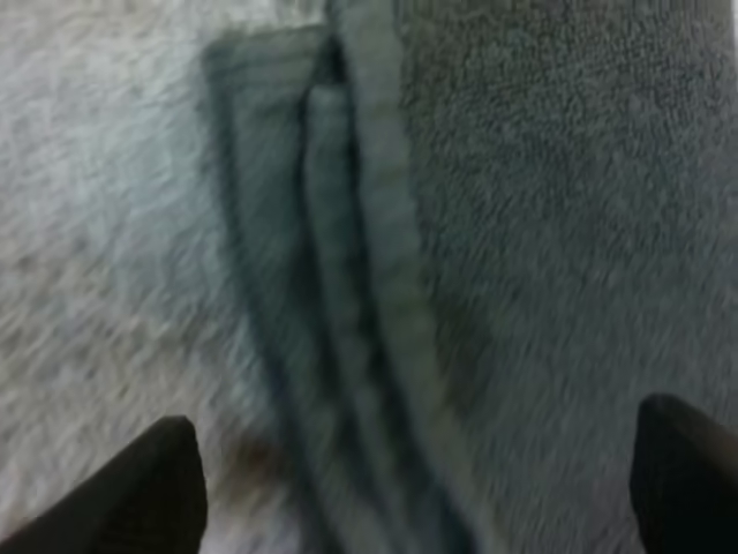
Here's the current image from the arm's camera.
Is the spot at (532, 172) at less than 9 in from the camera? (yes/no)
yes
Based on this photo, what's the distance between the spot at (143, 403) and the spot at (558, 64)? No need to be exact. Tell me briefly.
Estimated: 4 in.
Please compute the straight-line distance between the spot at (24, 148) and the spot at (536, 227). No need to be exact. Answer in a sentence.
They're about 4 in apart.
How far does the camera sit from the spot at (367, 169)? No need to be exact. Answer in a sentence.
It's 5 in away.
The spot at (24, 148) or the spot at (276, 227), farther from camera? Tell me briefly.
Looks like the spot at (276, 227).
